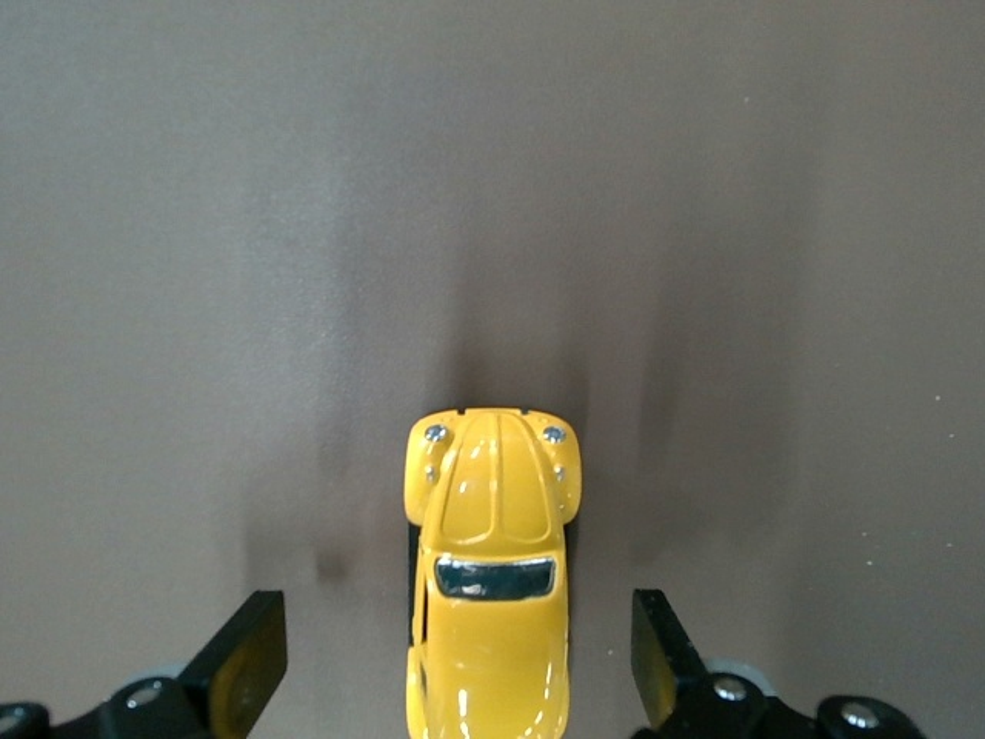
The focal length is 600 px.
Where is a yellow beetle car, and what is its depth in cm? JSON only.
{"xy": [494, 473], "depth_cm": 15.0}
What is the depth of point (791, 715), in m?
0.104
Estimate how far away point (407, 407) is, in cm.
17.2
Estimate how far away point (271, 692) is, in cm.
14.2
